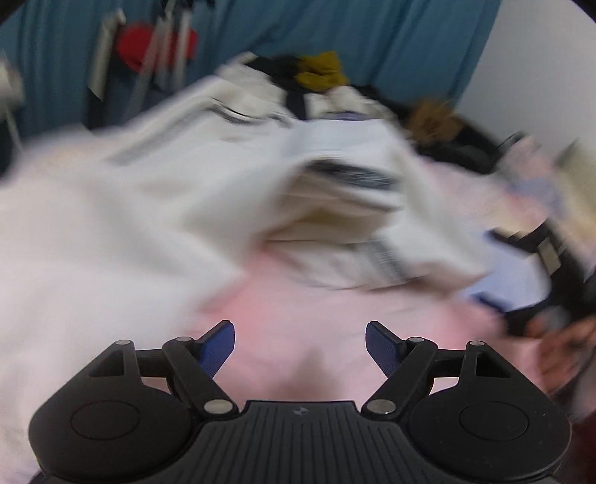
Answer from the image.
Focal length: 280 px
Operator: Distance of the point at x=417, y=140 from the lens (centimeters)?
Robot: Roughly 160.2 cm.
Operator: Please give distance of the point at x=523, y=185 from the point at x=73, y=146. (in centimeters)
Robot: I get 145.1 cm.
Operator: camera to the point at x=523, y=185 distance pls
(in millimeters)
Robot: I'd say 885 mm.
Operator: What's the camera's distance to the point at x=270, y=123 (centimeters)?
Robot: It's roughly 46.4 cm from the lens.
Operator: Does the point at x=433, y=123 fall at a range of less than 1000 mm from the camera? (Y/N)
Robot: N.
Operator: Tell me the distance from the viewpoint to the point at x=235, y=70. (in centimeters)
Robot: Approximately 102.2 cm.
